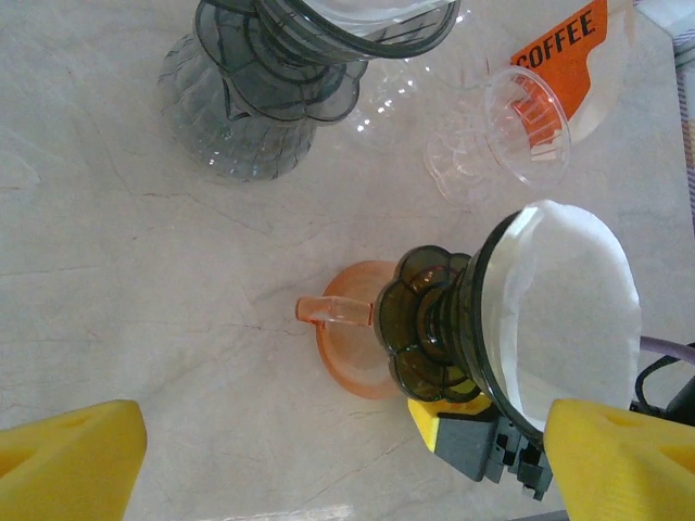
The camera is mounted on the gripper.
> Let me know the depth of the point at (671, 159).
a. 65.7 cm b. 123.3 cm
a
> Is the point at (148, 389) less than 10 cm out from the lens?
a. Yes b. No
b
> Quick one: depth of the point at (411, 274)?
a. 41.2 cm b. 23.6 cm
b
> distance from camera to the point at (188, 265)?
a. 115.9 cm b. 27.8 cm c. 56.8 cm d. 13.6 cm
b
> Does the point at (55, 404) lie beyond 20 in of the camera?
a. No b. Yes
a
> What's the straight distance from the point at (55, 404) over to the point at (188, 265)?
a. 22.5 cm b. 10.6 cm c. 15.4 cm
b
